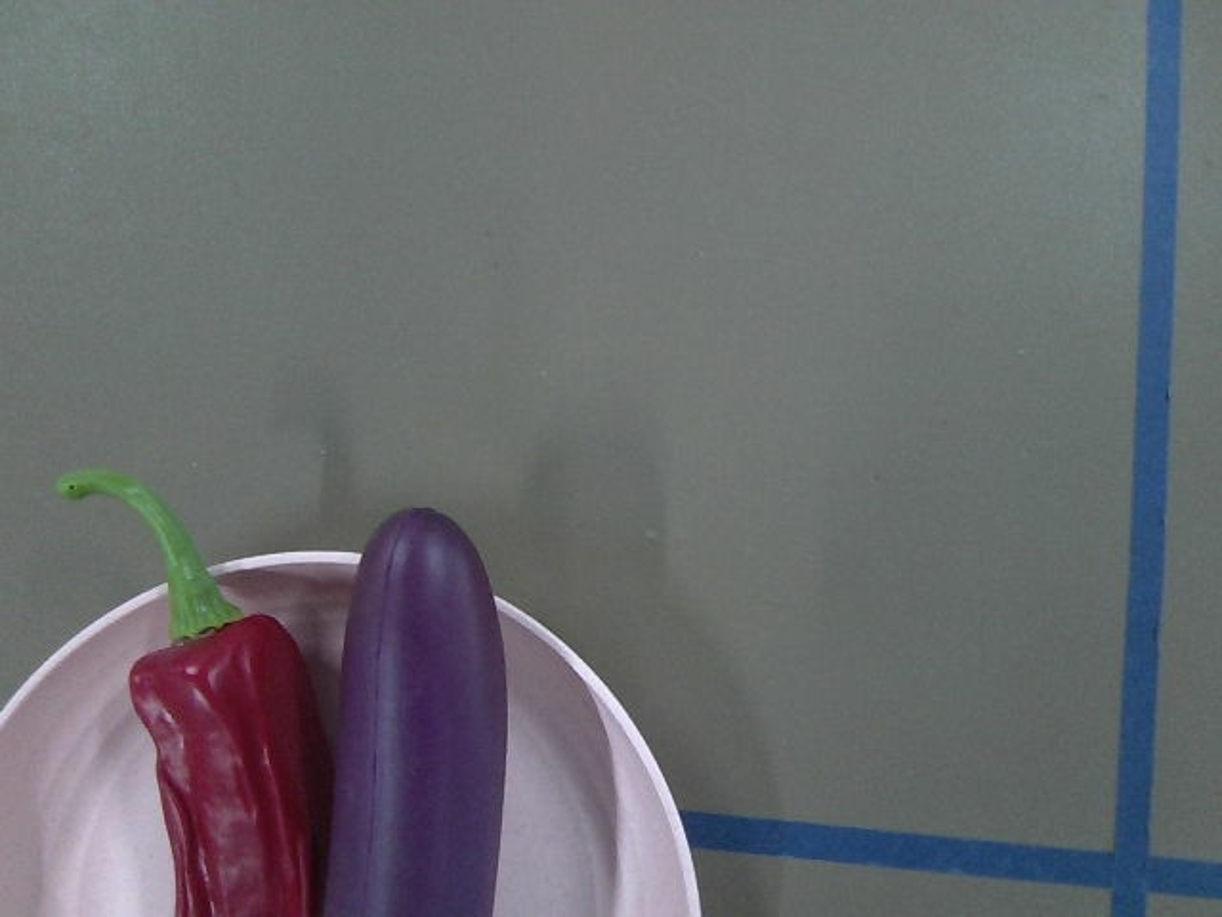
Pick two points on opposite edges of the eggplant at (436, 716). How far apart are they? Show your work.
Real span ≈ 3.9 cm
Edge pixels: (340, 709), (507, 722)
Apparent span = sqrt((507 - 340)^2 + (722 - 709)^2) = 168 px
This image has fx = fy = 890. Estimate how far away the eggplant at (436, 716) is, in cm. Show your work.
Depth = focal length * real span / apparent span = 890 * 3.9 / 168 = 20.7 cm
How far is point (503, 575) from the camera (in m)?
0.260
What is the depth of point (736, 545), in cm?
25.9
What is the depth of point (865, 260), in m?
0.267
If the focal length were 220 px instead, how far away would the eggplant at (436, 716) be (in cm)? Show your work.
Depth = focal length * real span / apparent span = 220 * 3.9 / 168 = 5.1 cm
